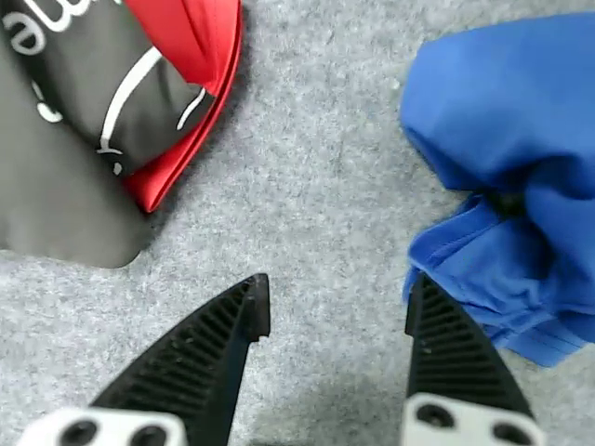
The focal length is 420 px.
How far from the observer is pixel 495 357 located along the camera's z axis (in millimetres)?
91

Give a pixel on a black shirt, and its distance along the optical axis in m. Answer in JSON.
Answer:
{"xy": [65, 139], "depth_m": 0.170}

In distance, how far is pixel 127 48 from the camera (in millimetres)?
163

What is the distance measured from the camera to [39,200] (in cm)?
17.5

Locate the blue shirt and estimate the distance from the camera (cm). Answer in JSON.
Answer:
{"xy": [507, 158], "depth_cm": 17.2}

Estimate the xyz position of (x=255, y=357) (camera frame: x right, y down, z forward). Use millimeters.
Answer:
(-17, 78, 237)

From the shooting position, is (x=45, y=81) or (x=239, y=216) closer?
(x=45, y=81)

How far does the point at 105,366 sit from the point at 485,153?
224mm

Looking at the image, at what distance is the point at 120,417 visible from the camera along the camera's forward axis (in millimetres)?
74

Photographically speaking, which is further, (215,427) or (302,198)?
(302,198)

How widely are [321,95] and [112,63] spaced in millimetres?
95

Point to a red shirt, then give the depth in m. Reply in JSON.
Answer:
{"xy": [200, 56], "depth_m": 0.191}

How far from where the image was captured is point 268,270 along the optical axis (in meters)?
0.227

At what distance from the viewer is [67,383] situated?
0.241 m

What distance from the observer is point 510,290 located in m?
0.194

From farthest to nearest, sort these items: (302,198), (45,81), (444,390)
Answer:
(302,198) > (45,81) > (444,390)

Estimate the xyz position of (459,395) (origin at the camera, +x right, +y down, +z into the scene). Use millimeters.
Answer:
(33, 34, 81)

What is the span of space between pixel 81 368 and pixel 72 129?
141mm

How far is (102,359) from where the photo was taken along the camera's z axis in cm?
23.8

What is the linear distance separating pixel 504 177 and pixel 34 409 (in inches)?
11.01
